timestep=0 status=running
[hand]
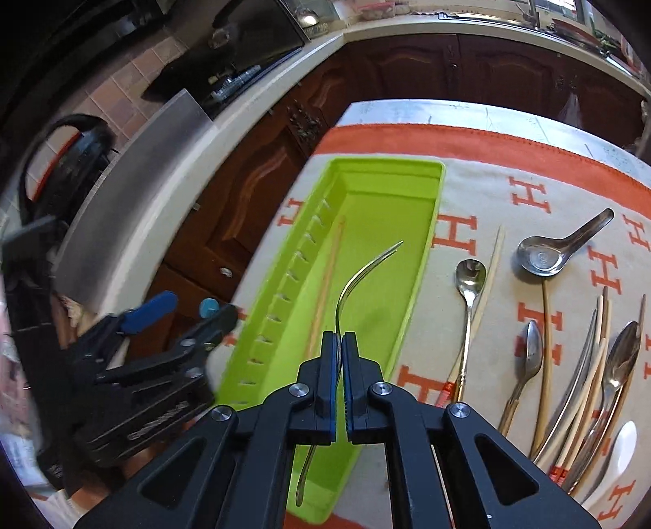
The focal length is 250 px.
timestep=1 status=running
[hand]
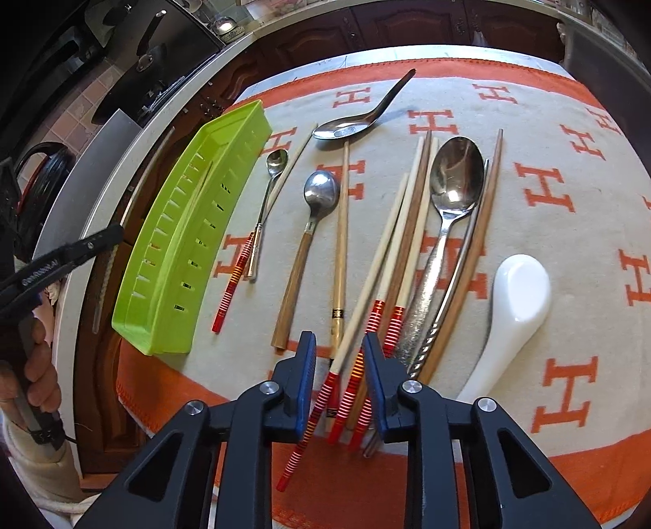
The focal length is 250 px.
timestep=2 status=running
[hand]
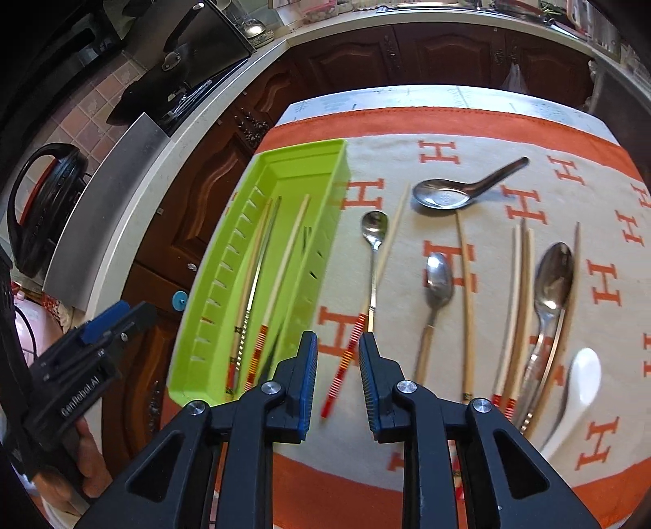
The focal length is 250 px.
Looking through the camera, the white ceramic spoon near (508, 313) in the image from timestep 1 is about 4.2 inches away.
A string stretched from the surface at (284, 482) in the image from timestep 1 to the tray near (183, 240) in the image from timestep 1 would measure 8.0 inches.
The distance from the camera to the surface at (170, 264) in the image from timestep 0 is 11.5 inches.
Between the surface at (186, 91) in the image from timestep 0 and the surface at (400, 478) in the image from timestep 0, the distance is 19.1 inches.
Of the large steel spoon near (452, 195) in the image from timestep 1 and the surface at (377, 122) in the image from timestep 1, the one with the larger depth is the surface at (377, 122) in the image from timestep 1.
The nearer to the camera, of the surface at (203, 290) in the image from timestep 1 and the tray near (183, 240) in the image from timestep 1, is the tray near (183, 240) in the image from timestep 1.
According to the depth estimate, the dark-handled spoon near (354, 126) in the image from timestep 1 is 8.3 inches from the camera.
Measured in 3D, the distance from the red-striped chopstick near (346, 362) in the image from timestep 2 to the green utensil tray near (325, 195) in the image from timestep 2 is 5.6 inches.
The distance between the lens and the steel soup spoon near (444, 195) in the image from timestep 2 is 8.6 inches.
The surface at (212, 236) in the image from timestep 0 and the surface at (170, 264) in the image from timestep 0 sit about 3.4 inches from each other.
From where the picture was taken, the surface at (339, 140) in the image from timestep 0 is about 13.0 inches away.
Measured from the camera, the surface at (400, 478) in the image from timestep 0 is 1.7 inches away.
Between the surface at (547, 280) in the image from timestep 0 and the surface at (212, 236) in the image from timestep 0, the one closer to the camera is the surface at (547, 280) in the image from timestep 0.
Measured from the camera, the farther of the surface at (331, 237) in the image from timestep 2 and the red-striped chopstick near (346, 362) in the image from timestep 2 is the surface at (331, 237) in the image from timestep 2.
